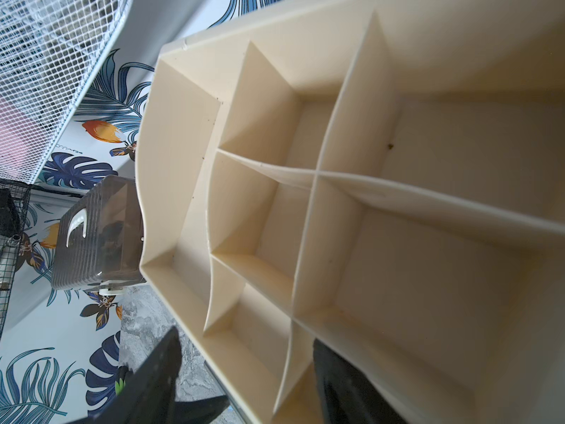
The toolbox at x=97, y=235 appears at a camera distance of 14.5 in.
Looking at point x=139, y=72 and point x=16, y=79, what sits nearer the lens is point x=16, y=79.
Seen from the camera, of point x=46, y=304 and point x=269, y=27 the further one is point x=46, y=304.
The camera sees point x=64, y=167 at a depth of 21.6 in.
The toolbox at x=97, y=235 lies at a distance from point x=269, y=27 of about 16.9 in.
